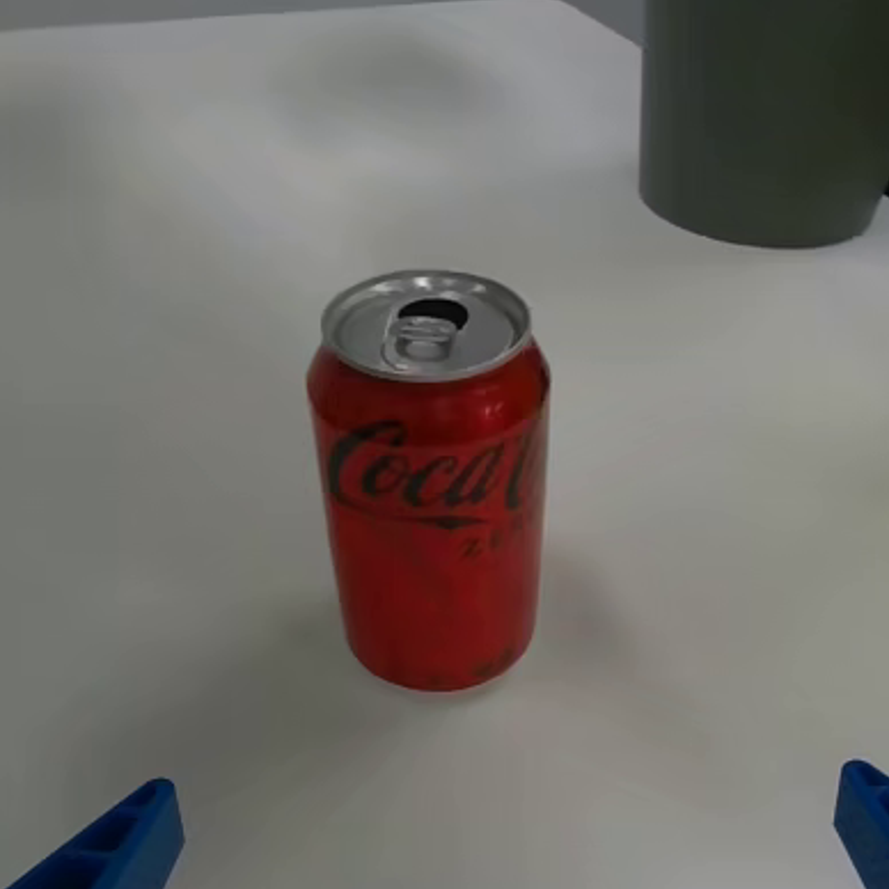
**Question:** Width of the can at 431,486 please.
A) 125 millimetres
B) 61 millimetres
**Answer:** B

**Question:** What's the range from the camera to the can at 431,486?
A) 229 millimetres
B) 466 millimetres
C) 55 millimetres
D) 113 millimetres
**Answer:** A

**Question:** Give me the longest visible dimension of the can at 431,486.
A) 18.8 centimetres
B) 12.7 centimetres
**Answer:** B

